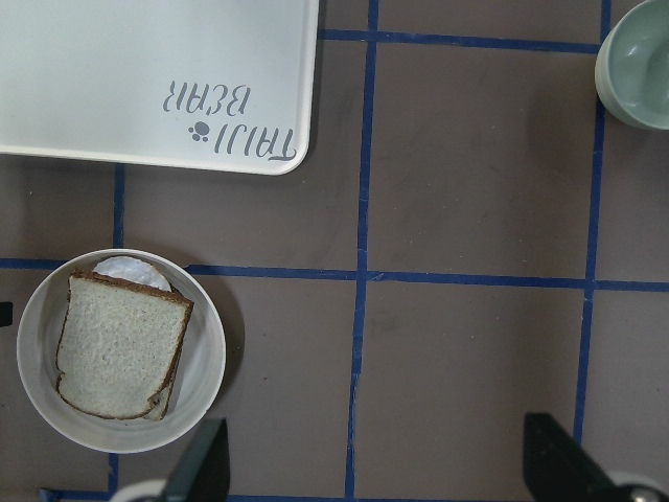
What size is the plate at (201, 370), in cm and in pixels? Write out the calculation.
Physical size ≈ 20.0 cm
Edge pixels: (17, 350), (225, 350)
Size in the image = 225 - 17 = 208 px
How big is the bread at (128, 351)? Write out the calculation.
Physical size ≈ 10.7 cm
Edge pixels: (61, 334), (176, 364)
Size in the image = √((176 - 61)² + (364 - 334)²) = 119 px
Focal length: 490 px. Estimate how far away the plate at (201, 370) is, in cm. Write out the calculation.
Distance from the camera = focal length · physical size / size in the image = 490 · 20.0 / 208 = 47.1 cm
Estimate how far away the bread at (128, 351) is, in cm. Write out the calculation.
Distance from the camera = focal length · physical size / size in the image = 490 · 10.7 / 119 = 44.1 cm
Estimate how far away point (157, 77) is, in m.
0.475
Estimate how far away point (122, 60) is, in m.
0.473
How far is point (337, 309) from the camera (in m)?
0.497
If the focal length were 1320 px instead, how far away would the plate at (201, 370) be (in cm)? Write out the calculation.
Distance from the camera = focal length · physical size / size in the image = 1320 · 20.0 / 208 = 126.9 cm
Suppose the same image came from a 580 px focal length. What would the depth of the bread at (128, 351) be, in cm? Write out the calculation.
Distance from the camera = focal length · physical size / size in the image = 580 · 10.7 / 119 = 52.2 cm
